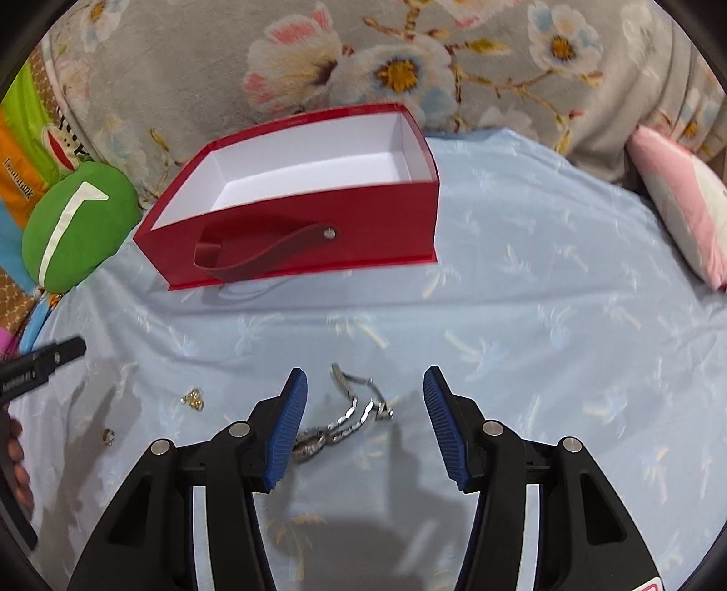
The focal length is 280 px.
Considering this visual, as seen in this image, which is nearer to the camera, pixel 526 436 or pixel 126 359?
pixel 526 436

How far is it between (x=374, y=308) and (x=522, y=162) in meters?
0.368

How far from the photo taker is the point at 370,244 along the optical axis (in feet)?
0.844

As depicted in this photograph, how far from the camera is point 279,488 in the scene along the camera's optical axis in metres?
0.143

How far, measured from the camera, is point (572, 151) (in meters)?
0.364

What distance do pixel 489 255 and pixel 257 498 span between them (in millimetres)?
296

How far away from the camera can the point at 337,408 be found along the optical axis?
18.1cm

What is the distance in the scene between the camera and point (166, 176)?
0.463m

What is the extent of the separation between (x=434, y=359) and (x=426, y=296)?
0.211 ft

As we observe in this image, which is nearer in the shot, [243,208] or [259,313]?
[243,208]

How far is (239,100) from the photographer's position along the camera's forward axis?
0.360 m

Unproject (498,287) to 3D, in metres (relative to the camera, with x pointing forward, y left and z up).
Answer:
(0.240, -0.123, 0.017)

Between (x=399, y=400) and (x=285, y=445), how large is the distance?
111 millimetres

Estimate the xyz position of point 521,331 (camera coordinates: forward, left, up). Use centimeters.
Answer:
(20.4, -12.6, -2.1)

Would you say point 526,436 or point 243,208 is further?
point 243,208

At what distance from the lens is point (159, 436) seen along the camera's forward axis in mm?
166

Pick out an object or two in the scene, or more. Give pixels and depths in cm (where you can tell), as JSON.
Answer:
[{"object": "pink pillow", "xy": [682, 204]}, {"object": "gold earring", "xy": [196, 399], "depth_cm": 18.8}, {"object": "silver watch", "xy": [311, 445], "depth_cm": 15.4}, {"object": "open red box", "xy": [373, 213], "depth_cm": 22.7}, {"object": "small ring", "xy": [108, 436]}, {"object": "green round cushion", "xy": [77, 227]}]

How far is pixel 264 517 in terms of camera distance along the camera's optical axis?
12.8 centimetres
